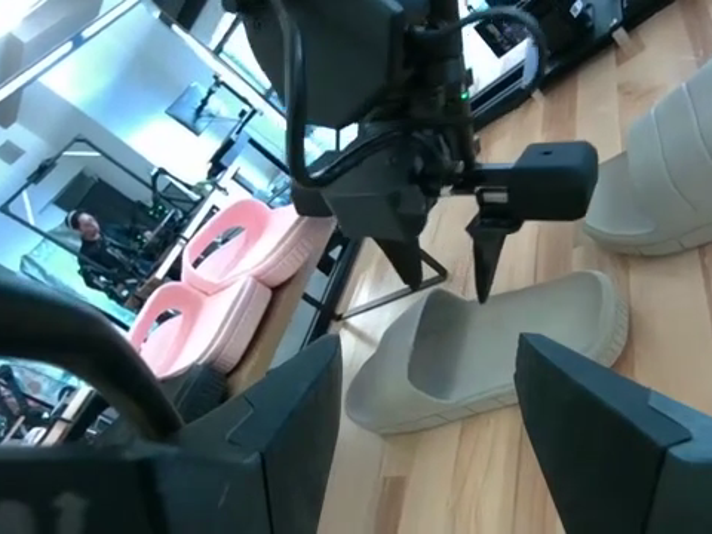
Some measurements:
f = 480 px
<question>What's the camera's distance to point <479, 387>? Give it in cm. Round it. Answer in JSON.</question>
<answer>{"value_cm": 34}</answer>
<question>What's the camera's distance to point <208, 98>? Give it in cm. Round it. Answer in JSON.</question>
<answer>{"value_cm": 431}</answer>
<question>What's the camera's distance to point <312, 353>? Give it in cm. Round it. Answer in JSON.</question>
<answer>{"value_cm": 9}</answer>
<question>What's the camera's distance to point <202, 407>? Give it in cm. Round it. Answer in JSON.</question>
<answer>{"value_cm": 31}</answer>
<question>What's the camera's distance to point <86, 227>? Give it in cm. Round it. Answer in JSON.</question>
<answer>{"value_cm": 385}</answer>
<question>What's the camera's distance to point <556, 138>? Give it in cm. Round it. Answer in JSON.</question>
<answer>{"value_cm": 49}</answer>
